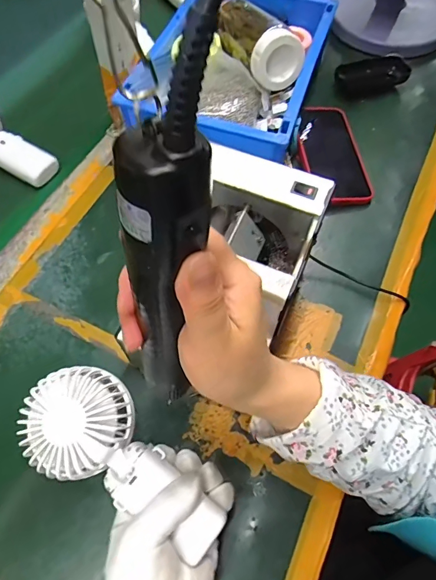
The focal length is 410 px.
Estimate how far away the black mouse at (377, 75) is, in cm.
61.6
